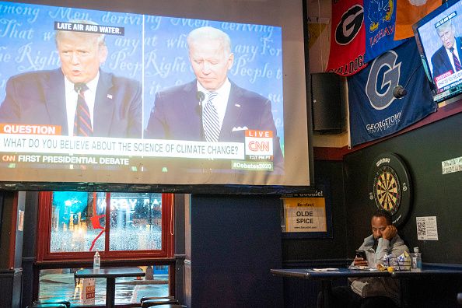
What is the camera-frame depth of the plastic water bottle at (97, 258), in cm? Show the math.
Edges: (97, 250), (96, 269)
Actual size across the view ≈ 20.6 cm
Size in the image = √((97 - 96)² + (269 - 250)²) = 19 px
Focal length ≈ 480 px
Depth = focal length × actual size / size in the image = 480 × 20.6 / 19 = 520.4 cm
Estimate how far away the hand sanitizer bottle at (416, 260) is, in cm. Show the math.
Edges: (415, 246), (417, 270)
Actual size across the view ≈ 18.0 cm
Size in the image = √((417 - 415)² + (270 - 246)²) = 24 px
Depth = focal length × actual size / size in the image = 480 × 18.0 / 24 = 360.0 cm
